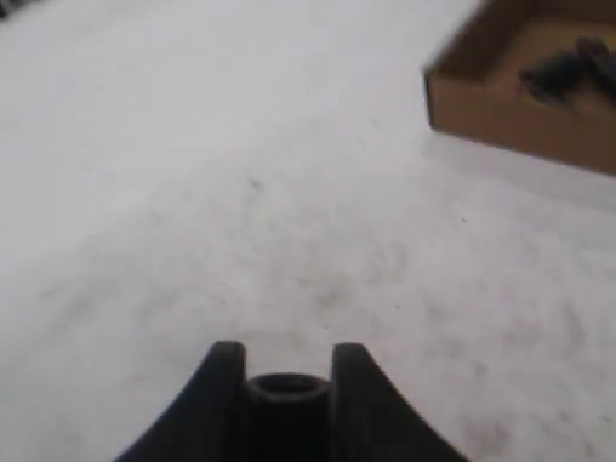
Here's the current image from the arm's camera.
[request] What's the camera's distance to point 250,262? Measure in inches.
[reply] 12.9 inches
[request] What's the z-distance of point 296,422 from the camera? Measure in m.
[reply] 0.102 metres
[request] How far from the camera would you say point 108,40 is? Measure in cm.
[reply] 56.4 centimetres
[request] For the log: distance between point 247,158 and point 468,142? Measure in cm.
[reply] 14.2 centimetres
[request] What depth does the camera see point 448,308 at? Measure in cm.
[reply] 28.6 centimetres
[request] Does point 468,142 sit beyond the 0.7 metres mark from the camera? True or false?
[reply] False
